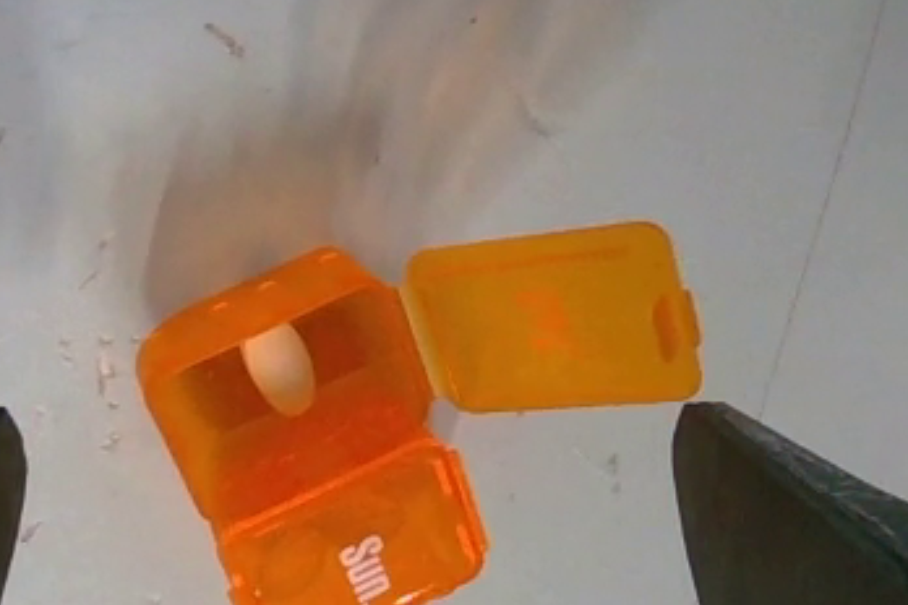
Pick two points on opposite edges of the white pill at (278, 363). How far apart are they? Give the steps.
True size ≈ 1.4 cm
Edge pixels: (263, 331), (302, 411)
Size in pixels = √((302 − 263)² + (411 − 331)²) = 89 px
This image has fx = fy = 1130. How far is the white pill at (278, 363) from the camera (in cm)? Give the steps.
Depth = focal length × true size ÷ size in pixels = 1130 × 1.4 ÷ 89 = 17.8 cm
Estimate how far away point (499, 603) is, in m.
0.216
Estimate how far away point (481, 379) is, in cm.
16.6
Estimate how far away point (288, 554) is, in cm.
16.8
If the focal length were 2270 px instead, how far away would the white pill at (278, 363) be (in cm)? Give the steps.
Depth = focal length × true size ÷ size in pixels = 2270 × 1.4 ÷ 89 = 35.7 cm
